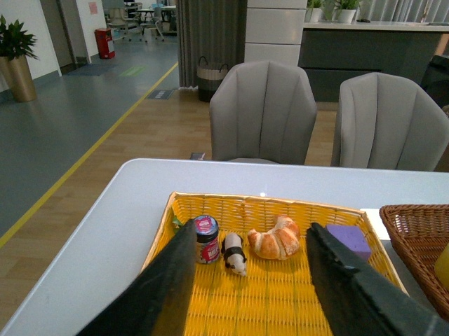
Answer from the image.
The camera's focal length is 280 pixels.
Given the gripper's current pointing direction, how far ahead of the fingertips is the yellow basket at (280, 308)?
0.186 m.
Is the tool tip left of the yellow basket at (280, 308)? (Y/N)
Y.
